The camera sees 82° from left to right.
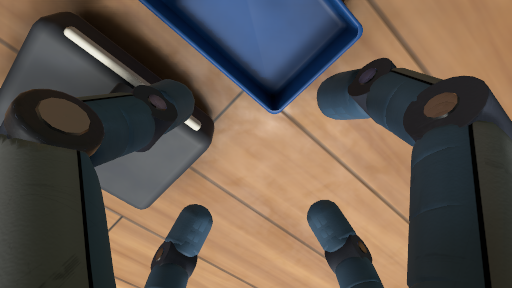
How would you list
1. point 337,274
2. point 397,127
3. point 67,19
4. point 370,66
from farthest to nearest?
point 67,19 → point 337,274 → point 370,66 → point 397,127

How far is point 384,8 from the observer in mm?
247

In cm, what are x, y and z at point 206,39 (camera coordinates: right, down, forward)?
(-4.3, -9.0, 25.2)

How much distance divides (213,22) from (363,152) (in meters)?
0.206

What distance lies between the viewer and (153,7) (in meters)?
0.213

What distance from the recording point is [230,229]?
386 mm

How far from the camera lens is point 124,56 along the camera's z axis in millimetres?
247

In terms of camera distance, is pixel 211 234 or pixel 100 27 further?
pixel 211 234

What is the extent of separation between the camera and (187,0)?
238mm

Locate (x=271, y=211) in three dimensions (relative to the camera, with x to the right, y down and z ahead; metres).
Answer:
(0.020, 0.085, 0.370)

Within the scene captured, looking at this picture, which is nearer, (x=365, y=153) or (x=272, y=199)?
(x=365, y=153)

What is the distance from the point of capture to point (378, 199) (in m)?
0.362

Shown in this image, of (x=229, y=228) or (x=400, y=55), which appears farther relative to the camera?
(x=229, y=228)

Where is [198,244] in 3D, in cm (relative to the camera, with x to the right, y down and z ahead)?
(-2.8, 5.0, 14.5)

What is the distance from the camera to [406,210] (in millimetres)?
373

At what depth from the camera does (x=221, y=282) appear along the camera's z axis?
448 mm

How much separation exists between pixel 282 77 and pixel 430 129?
0.219m

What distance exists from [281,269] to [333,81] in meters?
0.386

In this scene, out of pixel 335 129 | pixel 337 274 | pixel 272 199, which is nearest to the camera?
pixel 337 274

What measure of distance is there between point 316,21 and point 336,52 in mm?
36

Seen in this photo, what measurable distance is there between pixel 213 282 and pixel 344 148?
0.291 meters

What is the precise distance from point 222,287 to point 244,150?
0.843ft

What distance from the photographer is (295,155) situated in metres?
0.325
